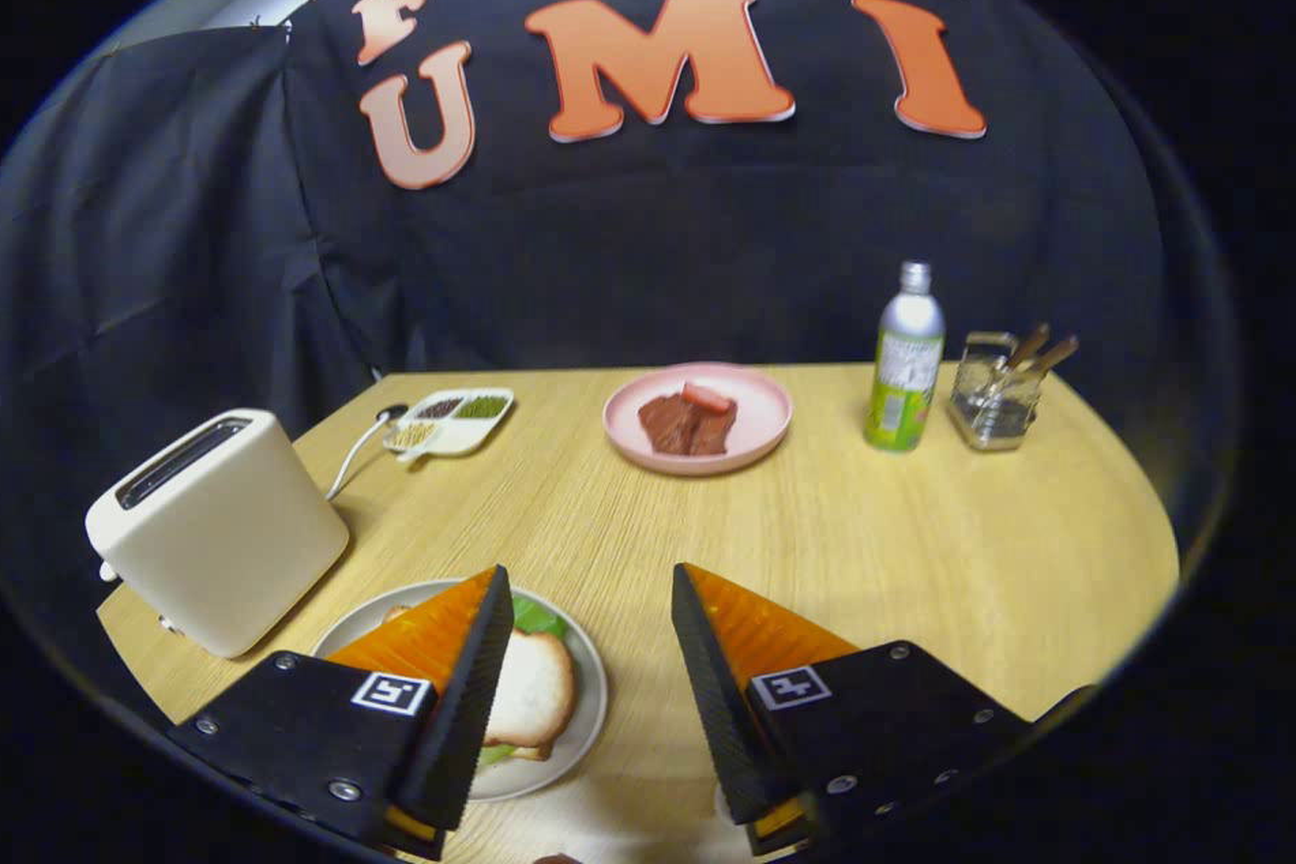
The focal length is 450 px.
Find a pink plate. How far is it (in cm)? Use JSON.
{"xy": [746, 384], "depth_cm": 52.4}
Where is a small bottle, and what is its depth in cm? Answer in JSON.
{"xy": [909, 341], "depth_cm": 29.7}
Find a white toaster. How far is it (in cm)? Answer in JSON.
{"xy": [243, 555], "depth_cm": 24.4}
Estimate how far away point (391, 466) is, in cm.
51.5
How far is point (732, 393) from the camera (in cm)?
52.7
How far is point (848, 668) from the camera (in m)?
0.062
